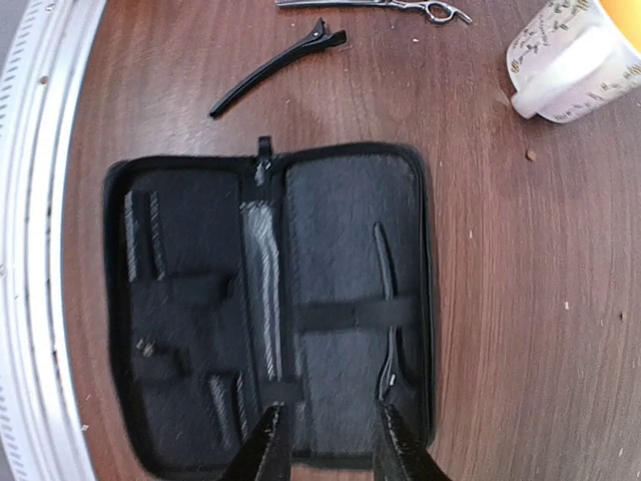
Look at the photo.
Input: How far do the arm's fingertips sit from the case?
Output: 5.1 in.
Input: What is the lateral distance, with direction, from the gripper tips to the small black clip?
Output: Left 0.2 in.
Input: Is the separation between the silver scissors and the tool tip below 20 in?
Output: Yes.
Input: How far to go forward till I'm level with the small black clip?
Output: 8.0 in.
